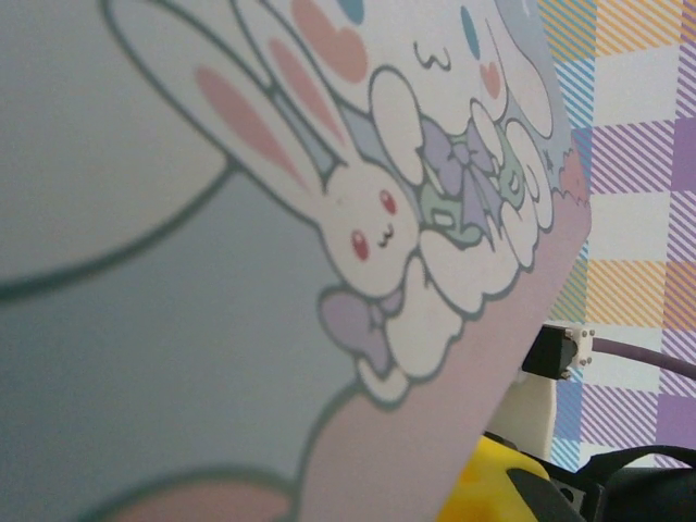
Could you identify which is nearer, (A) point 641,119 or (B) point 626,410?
(A) point 641,119

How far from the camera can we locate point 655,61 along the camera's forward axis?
52.2 centimetres

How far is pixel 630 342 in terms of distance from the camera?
56.5cm

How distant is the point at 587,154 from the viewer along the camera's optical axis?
564mm

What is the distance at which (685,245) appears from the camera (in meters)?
0.528

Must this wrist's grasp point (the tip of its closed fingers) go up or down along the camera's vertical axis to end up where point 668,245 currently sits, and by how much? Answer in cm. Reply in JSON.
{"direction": "up", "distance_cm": 5.7}

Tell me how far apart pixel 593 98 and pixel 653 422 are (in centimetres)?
43.8

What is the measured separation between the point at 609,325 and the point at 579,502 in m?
0.490

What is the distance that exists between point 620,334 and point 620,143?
0.829ft

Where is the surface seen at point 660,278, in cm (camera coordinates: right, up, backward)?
(41.0, -2.1, -54.3)

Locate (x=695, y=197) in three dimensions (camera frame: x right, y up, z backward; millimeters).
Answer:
(434, 80, -519)

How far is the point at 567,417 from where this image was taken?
0.611 m

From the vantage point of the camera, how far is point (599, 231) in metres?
0.568

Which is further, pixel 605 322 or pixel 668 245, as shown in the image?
pixel 605 322

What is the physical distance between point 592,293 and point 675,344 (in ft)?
0.374

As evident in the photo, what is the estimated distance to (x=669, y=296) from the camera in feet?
1.774

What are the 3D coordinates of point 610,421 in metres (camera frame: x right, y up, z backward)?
(0.373, -0.221, -0.586)

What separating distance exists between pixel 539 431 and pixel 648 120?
0.520m

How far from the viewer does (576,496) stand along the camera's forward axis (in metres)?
0.166

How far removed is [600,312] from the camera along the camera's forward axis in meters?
0.577

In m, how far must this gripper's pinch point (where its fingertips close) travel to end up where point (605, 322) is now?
0.603

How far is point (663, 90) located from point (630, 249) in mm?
199

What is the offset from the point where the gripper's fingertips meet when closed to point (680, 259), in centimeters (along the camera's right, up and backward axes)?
(42.5, 3.9, -43.9)
